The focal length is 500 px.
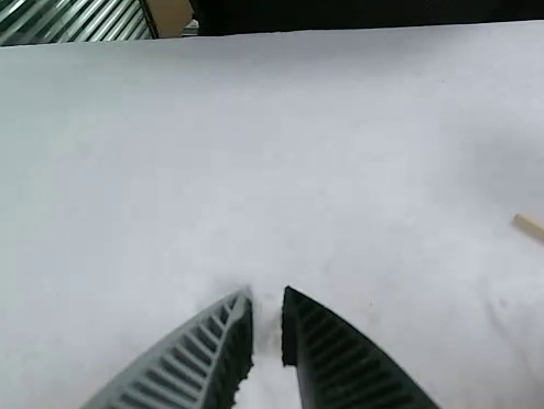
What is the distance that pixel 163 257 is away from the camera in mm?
278

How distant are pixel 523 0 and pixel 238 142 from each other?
36.9cm

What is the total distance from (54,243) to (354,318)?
182 mm

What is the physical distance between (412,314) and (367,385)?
0.146 m

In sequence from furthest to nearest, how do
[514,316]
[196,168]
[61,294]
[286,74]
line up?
[286,74] → [196,168] → [61,294] → [514,316]

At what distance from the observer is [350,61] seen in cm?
40.5

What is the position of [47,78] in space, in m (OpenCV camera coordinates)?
(-0.201, -0.113, 0.453)

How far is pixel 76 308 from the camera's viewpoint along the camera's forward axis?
10.32 inches

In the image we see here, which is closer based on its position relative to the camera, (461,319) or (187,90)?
(461,319)

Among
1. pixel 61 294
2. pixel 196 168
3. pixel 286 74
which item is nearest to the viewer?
pixel 61 294

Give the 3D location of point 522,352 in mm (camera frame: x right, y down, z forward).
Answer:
(107, 63, 210)

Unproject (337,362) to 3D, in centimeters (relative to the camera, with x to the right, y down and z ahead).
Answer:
(1.3, 3.2, 10.2)

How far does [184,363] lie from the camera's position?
103 mm

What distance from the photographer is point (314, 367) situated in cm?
10.2

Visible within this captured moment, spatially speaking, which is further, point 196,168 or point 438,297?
point 196,168

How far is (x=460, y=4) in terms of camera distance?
50.4 centimetres

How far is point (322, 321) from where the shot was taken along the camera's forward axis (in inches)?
4.66

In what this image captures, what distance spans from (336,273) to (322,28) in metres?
0.380

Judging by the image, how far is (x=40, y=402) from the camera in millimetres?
228

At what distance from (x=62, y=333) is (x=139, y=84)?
24.0 cm

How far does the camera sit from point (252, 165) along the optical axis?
325mm

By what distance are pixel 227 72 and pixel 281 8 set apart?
0.184 meters

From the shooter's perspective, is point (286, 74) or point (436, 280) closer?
point (436, 280)
